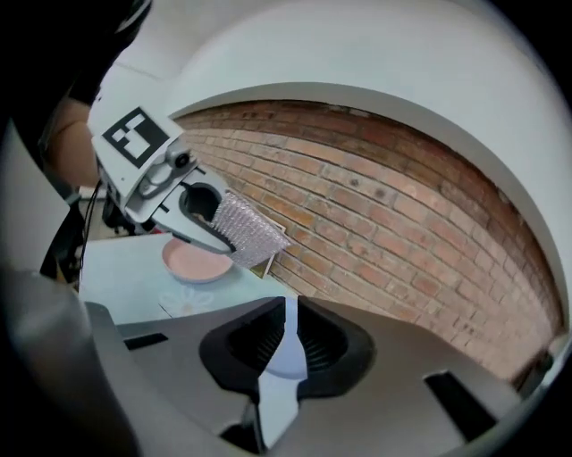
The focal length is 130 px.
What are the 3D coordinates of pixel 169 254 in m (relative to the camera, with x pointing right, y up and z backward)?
(-0.408, -0.089, -0.369)

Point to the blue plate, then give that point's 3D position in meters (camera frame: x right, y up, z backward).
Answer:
[284, 354], at (-0.012, -0.314, -0.265)

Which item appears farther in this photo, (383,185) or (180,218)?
(383,185)

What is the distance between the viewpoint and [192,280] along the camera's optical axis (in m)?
0.33

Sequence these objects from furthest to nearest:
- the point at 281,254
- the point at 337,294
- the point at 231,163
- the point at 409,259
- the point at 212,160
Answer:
the point at 212,160
the point at 231,163
the point at 281,254
the point at 337,294
the point at 409,259

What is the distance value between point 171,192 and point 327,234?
40.8 cm

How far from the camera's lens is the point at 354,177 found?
0.38 m

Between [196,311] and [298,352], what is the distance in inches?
11.26

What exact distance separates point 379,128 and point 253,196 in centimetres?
53.2

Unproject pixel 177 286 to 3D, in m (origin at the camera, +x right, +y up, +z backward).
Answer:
(-0.325, -0.169, -0.310)

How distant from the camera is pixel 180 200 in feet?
0.42

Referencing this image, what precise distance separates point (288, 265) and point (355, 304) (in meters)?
0.28

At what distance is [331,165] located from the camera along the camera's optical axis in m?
0.41

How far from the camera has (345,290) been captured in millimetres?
415

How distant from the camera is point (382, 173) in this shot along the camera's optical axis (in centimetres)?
34.2

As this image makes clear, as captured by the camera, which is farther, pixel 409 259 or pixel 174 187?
pixel 409 259

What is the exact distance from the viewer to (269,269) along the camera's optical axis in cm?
54.1

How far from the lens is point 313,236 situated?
45.5cm

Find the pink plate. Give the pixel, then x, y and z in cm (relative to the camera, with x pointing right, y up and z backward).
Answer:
(193, 263), at (-33.2, -12.1, -40.6)
